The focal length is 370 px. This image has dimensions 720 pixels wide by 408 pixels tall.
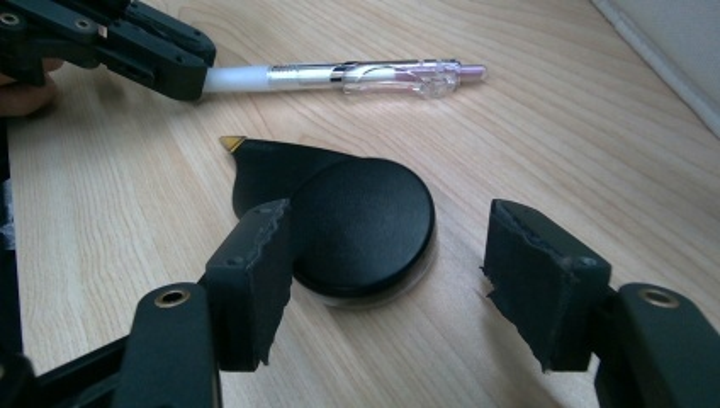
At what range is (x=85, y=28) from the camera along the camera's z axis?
14.7cm

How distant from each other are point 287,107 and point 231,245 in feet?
0.380

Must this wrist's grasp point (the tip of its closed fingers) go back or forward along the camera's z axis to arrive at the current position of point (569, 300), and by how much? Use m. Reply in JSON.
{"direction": "back", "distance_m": 0.049}

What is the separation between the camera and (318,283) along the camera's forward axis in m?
0.103

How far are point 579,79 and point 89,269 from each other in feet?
0.684

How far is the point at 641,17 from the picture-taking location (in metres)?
0.142

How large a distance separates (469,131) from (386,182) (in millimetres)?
48

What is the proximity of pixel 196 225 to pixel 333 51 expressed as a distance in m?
0.110

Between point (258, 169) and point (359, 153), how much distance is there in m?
0.041

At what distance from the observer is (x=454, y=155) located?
139mm

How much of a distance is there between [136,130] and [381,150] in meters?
0.130

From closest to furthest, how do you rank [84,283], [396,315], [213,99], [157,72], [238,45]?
1. [396,315]
2. [84,283]
3. [157,72]
4. [213,99]
5. [238,45]

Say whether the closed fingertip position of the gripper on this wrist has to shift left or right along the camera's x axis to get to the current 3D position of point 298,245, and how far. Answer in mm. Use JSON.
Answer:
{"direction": "left", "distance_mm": 27}

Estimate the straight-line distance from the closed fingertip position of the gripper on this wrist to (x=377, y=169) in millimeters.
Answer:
20

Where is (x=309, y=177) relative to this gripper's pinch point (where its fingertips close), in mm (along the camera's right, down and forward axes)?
(-24, -15, 2)

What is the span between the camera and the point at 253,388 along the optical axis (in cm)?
10.7

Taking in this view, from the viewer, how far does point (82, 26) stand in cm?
14.9

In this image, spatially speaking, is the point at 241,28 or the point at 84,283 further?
the point at 241,28

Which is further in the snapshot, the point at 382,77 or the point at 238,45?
the point at 238,45

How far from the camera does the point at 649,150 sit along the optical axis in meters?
0.123

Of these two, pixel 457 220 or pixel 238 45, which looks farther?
pixel 238 45

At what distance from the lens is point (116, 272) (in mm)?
140

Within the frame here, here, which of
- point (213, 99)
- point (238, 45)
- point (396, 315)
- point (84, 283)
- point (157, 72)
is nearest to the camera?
point (396, 315)

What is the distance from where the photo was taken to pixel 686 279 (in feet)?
0.327

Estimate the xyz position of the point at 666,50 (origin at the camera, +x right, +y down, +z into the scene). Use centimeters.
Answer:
(11.2, -5.6, 13.3)

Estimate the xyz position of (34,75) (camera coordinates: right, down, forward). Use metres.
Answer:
(-0.147, -0.058, 0.166)

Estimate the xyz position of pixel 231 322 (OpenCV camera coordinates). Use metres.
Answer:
(-0.022, 0.021, 0.064)
